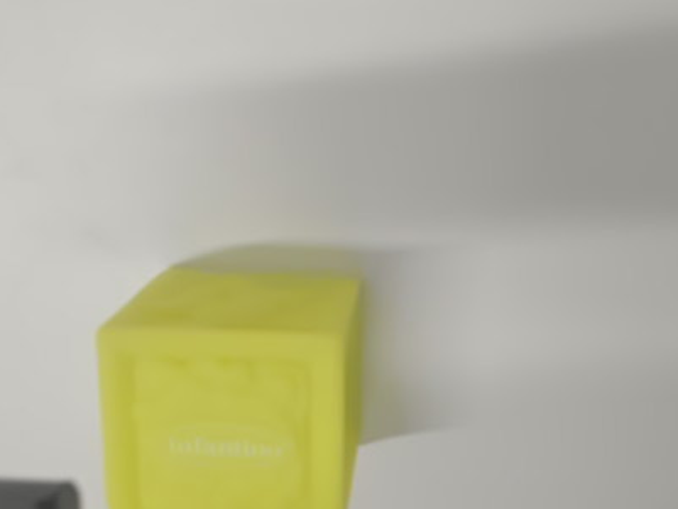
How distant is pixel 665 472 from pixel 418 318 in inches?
3.47

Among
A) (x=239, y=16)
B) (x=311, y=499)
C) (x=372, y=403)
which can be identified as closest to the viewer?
(x=311, y=499)

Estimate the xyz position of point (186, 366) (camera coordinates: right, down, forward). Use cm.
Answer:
(-3.5, 2.6, 20.1)

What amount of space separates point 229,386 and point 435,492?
0.09 meters

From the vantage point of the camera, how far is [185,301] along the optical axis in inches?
8.66

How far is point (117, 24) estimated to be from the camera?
232mm

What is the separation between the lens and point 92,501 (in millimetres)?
264

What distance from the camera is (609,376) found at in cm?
24.1

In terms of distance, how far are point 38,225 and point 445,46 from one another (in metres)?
0.12

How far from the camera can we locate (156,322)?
0.21 m

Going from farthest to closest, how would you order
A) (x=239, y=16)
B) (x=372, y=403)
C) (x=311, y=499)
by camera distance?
(x=372, y=403)
(x=239, y=16)
(x=311, y=499)

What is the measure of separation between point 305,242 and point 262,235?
12mm

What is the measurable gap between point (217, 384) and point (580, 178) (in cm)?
11.1

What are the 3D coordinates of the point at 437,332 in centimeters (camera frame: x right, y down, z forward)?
(2.8, 2.2, 24.3)

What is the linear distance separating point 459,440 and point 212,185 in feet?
0.34

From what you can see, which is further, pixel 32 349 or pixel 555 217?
pixel 32 349

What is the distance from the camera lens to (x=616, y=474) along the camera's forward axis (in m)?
0.25

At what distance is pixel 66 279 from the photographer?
0.816 feet

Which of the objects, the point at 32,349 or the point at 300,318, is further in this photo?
the point at 32,349

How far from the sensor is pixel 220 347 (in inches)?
7.87

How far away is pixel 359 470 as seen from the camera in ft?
0.84

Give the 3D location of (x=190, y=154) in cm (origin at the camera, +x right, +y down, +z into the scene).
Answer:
(-4.0, -2.7, 23.8)

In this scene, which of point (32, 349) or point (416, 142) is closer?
point (416, 142)
